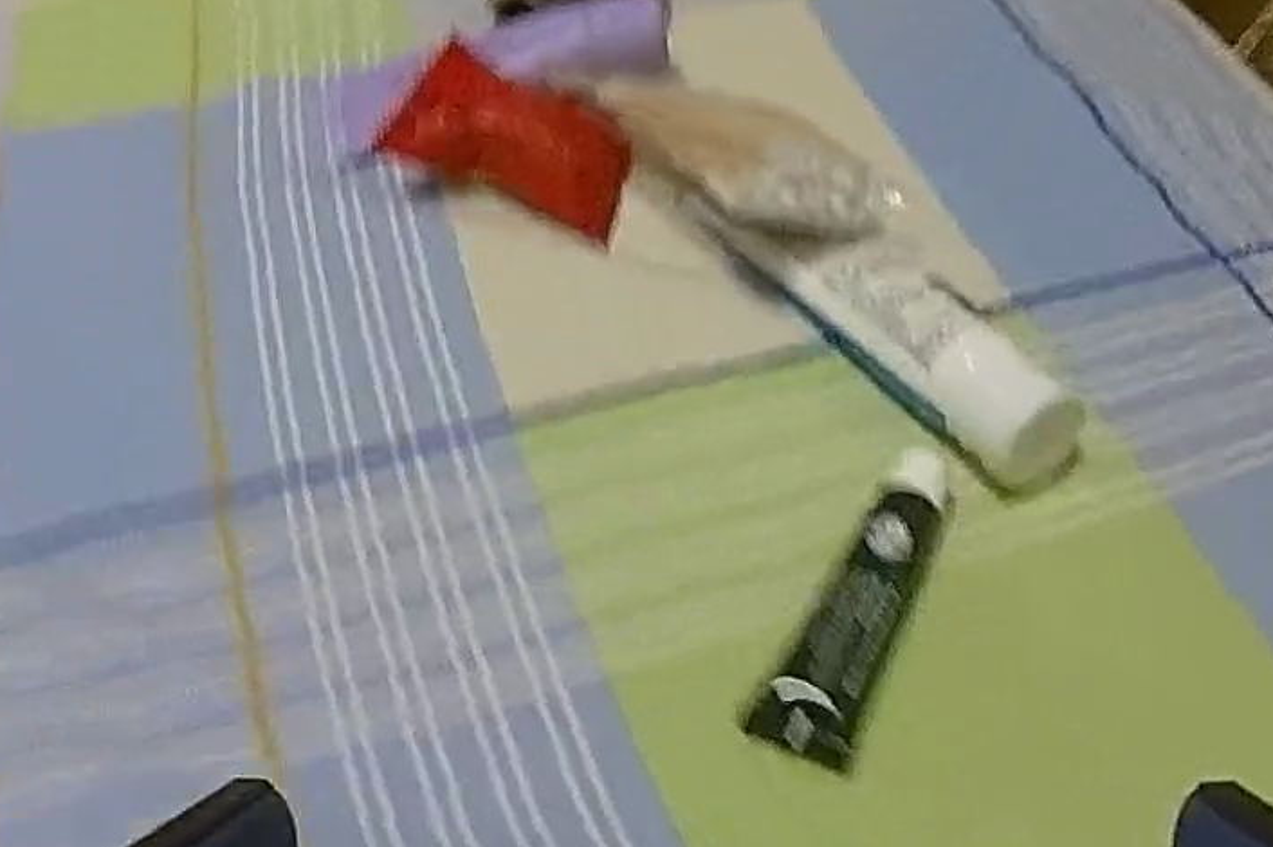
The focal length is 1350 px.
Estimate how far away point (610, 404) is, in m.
0.340
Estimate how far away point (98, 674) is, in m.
0.277
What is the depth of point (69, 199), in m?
0.379
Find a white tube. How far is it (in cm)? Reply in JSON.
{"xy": [898, 323], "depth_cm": 33.7}
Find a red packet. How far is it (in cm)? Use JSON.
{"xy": [467, 119], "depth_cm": 37.0}
